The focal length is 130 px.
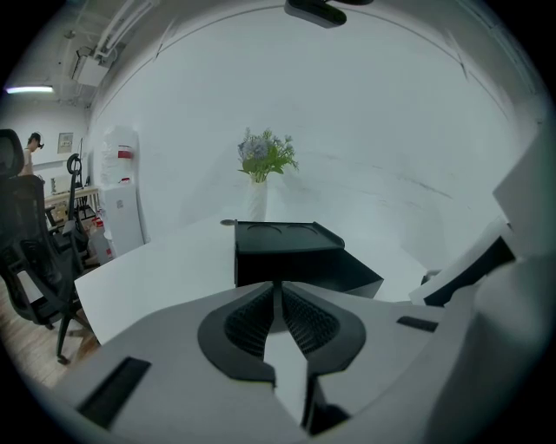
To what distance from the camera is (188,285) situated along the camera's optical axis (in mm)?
204

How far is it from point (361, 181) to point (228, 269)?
0.55 metres

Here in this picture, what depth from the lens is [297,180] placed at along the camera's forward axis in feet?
1.68

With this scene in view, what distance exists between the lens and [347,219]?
0.51 metres

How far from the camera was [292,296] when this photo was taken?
89 millimetres

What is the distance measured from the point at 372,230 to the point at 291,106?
620 millimetres

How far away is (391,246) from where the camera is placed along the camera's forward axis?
47.7cm

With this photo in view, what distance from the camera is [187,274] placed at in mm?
229

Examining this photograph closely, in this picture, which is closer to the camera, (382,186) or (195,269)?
(195,269)

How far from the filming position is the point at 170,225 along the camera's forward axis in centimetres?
73.5

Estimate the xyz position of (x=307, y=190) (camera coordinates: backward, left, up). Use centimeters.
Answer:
(-51.4, -11.4, 12.2)

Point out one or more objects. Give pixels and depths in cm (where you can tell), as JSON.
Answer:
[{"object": "drawer", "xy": [352, 277], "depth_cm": 23.2}, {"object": "office chair", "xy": [26, 261]}]

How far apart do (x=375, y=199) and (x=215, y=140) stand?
2.482 feet

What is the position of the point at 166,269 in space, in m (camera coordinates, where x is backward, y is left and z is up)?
(-0.223, 0.243, -0.106)

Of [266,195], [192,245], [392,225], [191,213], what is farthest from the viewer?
[191,213]

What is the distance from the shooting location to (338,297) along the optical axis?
7.3 centimetres

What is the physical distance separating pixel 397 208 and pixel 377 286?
0.47 meters

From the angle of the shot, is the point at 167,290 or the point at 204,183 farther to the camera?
the point at 204,183
